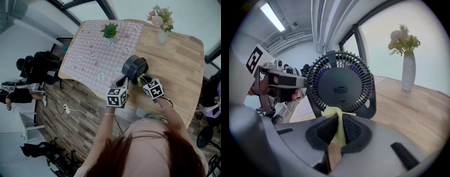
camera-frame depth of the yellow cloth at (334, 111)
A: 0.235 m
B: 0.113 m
B
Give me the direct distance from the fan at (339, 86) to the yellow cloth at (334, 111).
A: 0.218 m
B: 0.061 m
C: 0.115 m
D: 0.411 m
B
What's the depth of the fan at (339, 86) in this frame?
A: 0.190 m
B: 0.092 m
B
